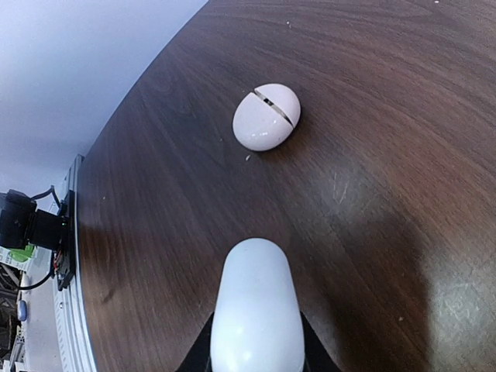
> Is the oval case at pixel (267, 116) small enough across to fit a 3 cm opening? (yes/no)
No
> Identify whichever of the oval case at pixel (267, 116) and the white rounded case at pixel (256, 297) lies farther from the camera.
The oval case
